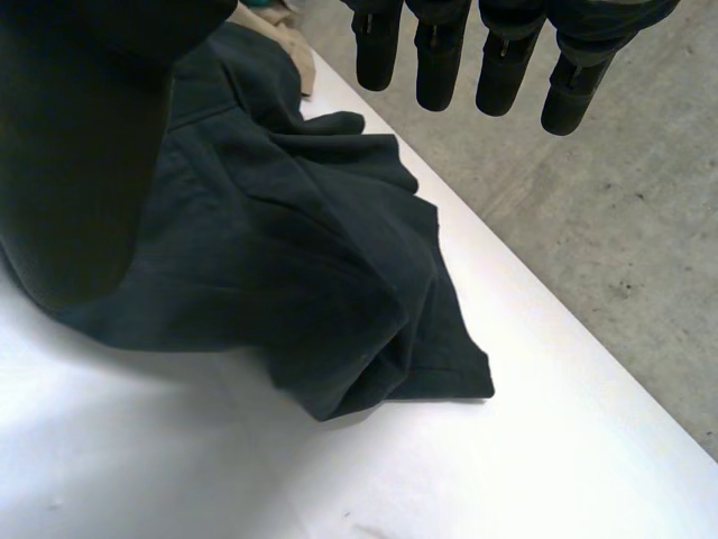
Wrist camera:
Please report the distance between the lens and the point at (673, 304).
54.9 centimetres

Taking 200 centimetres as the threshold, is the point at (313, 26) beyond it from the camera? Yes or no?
no

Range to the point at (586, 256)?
60.7 centimetres

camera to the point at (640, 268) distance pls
56.9 centimetres

